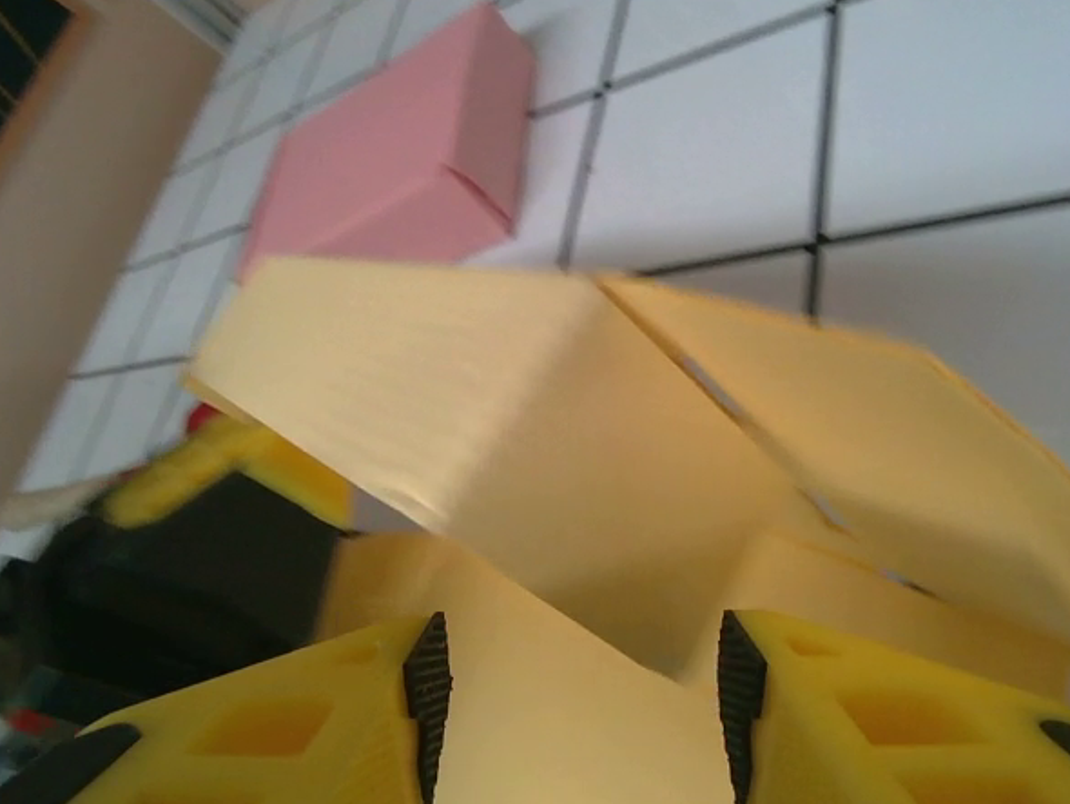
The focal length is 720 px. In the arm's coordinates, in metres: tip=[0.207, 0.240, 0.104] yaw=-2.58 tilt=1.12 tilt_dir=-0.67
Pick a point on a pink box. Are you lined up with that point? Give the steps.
Pink box: pixel (405, 171)
Going straight down, the gripper lands at: (834, 720)
Offset right in the picture ≈ -0.118 m
Offset up in the picture ≈ 0.212 m
Picture right, in the arm's axes = (cos(yaw), sin(yaw)) = (cos(-2.58), sin(-2.58)) = (-0.846, -0.533)
Picture up, in the arm's axes = (-sin(yaw), cos(yaw)) = (0.533, -0.846)
Move = offset right · picture right + offset up · picture up = -0.118 · (-0.846, -0.533) + 0.212 · (0.533, -0.846) = (0.213, -0.116) m
Goal = tip + move = (0.207, 0.240) + (0.213, -0.116) = (0.420, 0.124) m
Distance to move = √(0.213² + (-0.116)²) = 0.243 m
Lined up (within 0.02 m)? 0.243 ≥ 0.02, so no
